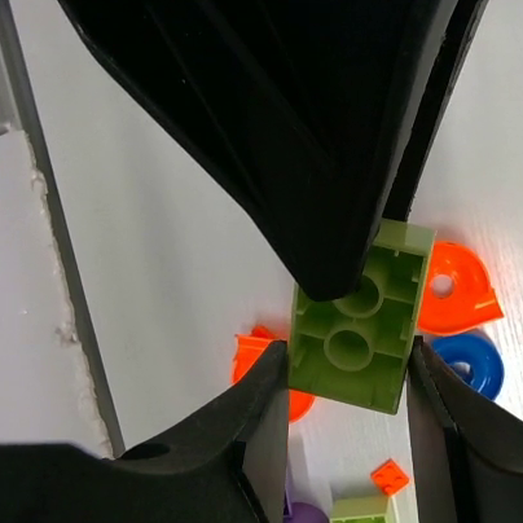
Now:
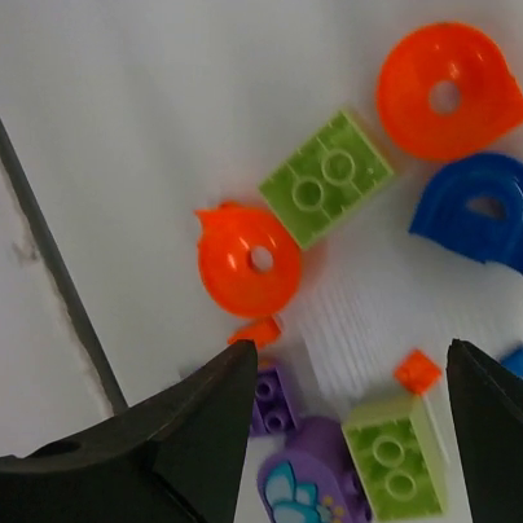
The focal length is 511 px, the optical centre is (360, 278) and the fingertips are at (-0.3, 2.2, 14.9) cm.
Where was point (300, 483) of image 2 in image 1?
out of view
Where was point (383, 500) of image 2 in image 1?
out of view
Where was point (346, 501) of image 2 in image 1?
out of view
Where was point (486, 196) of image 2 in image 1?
[462, 362]
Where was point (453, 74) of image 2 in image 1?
[453, 275]
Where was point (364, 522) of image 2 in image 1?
out of view
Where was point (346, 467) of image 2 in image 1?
out of view
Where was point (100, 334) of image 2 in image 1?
[120, 413]
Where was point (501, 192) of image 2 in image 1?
[473, 362]
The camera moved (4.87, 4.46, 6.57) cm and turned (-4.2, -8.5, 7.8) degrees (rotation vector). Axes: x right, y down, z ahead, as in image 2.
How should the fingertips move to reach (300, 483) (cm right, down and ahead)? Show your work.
In image 1: out of view, so can't triangulate
Depth by eye ≈ 21.5 cm
Right of the camera = (x - centre x) × depth / focal length = (300 - 360) × 21.5 / 511 = -2.5 cm
Down from the camera = (y - centre y) × depth / focal length = (483 - 278) × 21.5 / 511 = 8.6 cm
Offset = (right, down, depth) - fingertips = (-2.5, 8.6, 21.5) - (-0.3, 2.2, 14.9) = (-2.2, 6.4, 6.6) cm
If I closed now, would that point be between the fingertips? no
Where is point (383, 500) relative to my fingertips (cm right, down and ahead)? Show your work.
In image 1: out of view, so can't triangulate
Depth by eye ≈ 21.6 cm
Right of the camera = (x - centre x) × depth / focal length = (383 - 360) × 21.6 / 511 = 1.0 cm
Down from the camera = (y - centre y) × depth / focal length = (500 - 278) × 21.6 / 511 = 9.4 cm
Offset = (right, down, depth) - fingertips = (1.0, 9.4, 21.6) - (-0.3, 2.2, 14.9) = (1.3, 7.2, 6.7) cm
If I closed now, would that point be between the fingertips? no
